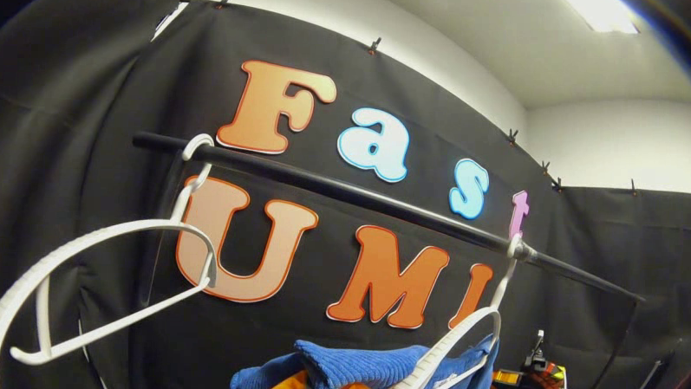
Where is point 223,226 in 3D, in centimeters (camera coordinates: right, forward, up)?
(-28.0, 58.8, -7.7)

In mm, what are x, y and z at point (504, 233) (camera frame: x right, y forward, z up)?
(632, 961, -148)

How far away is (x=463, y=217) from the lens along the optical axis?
866 mm

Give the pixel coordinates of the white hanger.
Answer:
[453, 348]

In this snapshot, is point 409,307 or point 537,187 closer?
point 409,307

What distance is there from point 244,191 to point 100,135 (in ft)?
1.423

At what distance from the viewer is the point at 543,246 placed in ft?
3.607

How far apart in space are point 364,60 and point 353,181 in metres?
0.485

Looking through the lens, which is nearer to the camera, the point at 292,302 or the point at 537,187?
the point at 292,302

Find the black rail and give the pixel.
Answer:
(374, 201)

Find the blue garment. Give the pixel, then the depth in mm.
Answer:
[366, 366], 112 mm

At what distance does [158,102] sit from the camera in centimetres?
57.4

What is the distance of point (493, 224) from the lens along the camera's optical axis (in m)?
0.938

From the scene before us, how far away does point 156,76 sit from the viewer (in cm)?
56.6

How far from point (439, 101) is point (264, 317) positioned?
0.971 metres

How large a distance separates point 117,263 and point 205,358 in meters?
0.380

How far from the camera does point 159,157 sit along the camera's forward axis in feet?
1.925

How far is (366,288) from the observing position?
0.688 m

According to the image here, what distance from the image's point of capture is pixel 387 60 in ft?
2.836
